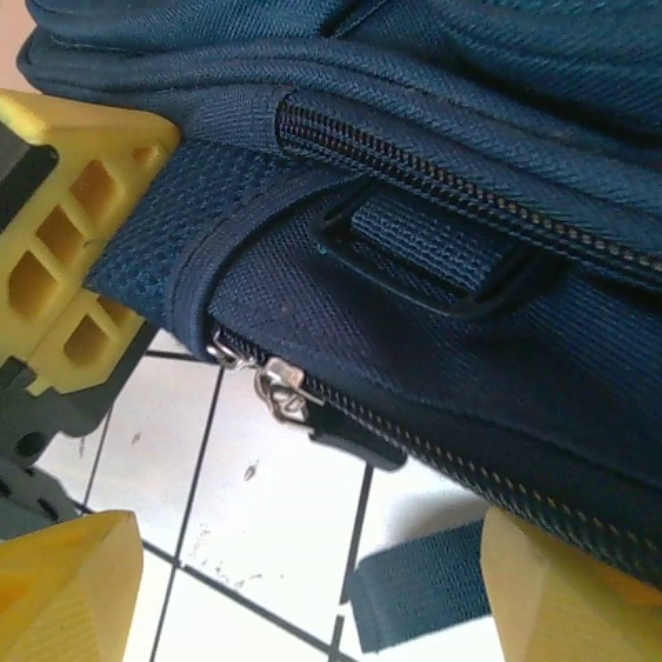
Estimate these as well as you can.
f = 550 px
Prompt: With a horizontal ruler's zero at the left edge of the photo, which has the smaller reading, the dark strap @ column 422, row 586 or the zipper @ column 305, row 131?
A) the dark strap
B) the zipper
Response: B

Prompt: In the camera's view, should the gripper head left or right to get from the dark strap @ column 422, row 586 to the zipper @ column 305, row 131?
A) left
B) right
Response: A

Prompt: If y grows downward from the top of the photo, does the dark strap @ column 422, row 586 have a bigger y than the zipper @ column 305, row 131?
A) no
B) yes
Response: B

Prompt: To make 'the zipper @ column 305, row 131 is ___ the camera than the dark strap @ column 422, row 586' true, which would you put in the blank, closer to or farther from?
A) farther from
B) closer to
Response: B

